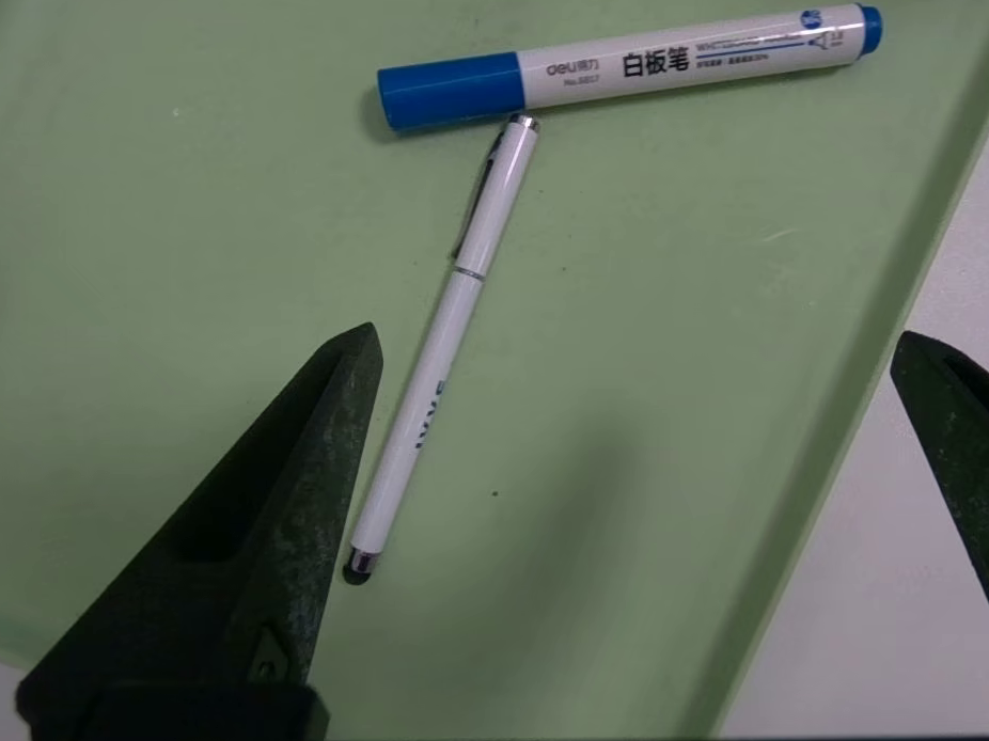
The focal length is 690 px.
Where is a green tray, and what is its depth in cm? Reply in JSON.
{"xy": [177, 213], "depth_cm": 19.0}
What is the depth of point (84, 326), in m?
0.19
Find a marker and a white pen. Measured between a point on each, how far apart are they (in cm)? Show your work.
Marker: pixel (472, 88), depth ≈ 18.5 cm
White pen: pixel (509, 154), depth ≈ 19.3 cm
Difference in the image plane ≈ 1.8 cm
Depth difference = 19.3 - 18.5 = 0.8 cm
Straight-line distance = √(difference in the image plane² + depth difference²) = √(1.8² + 0.8²) = 2.0 cm
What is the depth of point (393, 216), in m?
0.20
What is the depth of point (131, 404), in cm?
18.9
